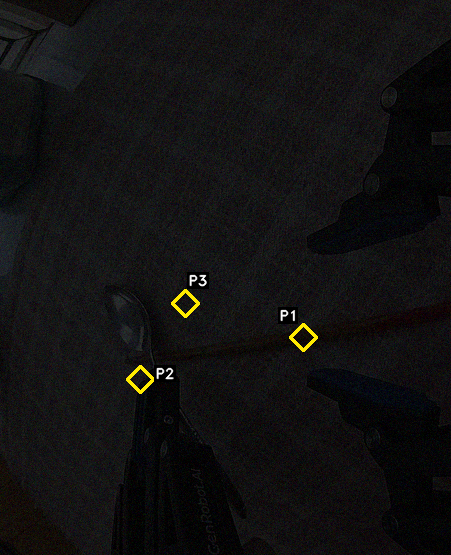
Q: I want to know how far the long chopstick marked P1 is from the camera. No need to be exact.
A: around 0.15 m
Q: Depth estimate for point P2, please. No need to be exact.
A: around 0.20 m
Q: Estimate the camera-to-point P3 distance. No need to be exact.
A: around 0.18 m
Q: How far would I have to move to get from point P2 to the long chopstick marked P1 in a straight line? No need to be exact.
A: around 0.12 m
